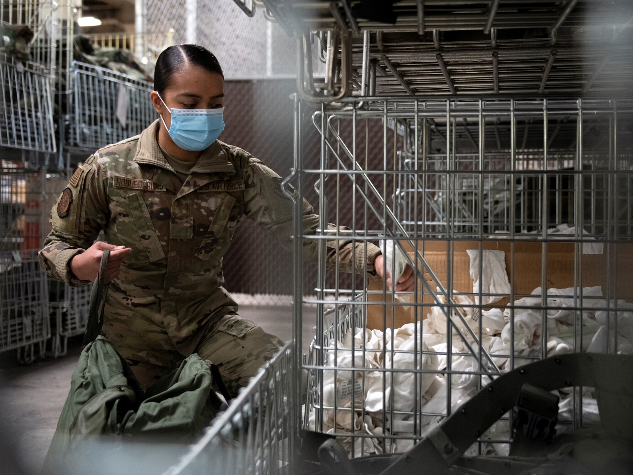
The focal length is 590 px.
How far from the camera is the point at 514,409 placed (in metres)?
1.15

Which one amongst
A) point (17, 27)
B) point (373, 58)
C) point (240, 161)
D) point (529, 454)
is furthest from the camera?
point (17, 27)

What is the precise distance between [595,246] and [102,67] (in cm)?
333

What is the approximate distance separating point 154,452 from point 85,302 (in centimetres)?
301

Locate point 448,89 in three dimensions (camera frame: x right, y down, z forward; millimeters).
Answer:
(486, -544, 2167)

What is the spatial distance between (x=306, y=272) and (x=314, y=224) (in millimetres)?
3529

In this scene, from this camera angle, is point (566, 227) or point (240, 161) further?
point (566, 227)

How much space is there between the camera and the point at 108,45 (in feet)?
21.0

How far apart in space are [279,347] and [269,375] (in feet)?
2.27

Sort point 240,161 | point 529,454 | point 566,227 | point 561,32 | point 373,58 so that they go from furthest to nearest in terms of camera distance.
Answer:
point 566,227 > point 240,161 > point 373,58 > point 561,32 > point 529,454

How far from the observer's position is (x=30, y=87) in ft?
11.0

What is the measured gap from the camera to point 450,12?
1.09 meters

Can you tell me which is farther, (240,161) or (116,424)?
(240,161)

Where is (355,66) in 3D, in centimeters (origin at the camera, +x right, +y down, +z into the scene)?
(11, -49, 170)

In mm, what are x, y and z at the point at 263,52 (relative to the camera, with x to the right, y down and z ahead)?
(-532, -1869, 5969)

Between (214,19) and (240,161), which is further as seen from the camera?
(214,19)

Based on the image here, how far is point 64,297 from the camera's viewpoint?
377 cm

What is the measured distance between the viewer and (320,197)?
1.28 m

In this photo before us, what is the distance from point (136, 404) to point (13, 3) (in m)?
3.78

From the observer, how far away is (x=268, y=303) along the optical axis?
5663mm

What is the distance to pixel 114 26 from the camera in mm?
6866

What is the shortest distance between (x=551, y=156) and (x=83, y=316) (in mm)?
3110

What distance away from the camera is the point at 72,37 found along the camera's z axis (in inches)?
146
